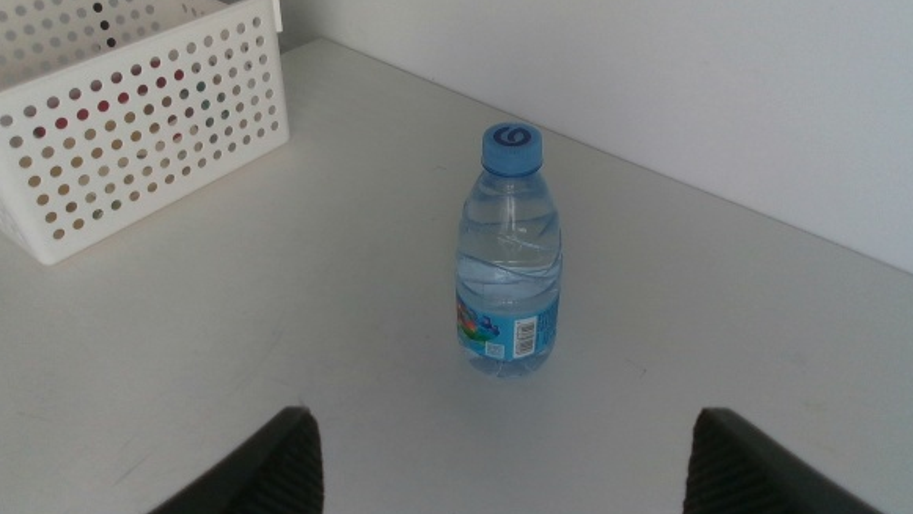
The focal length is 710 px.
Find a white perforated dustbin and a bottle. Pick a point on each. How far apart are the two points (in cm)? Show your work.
White perforated dustbin: pixel (128, 126), depth ≈ 52.9 cm
Bottle: pixel (511, 257), depth ≈ 38.4 cm
Offset across the image ≈ 29.3 cm
Depth offset = 52.9 − 38.4 = 14.5 cm
Distance = √(offset across the image² + depth offset²) = √(29.3² + 14.5²) = 32.7 cm
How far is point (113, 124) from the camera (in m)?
0.519
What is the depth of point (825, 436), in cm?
43.5
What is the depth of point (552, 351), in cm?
48.8
